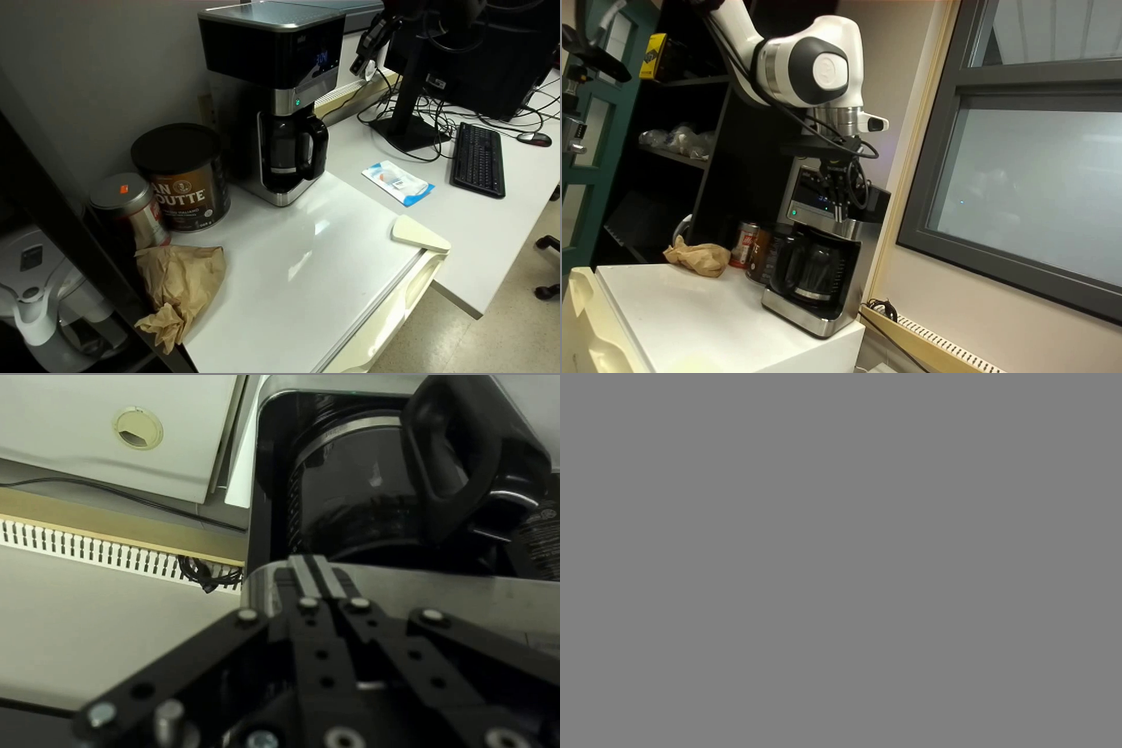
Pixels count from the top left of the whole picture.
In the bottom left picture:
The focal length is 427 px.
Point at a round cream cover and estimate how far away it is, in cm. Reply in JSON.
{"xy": [140, 423], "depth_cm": 61.7}
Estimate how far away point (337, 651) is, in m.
0.10
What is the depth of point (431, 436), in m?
0.31
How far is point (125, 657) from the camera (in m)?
0.56
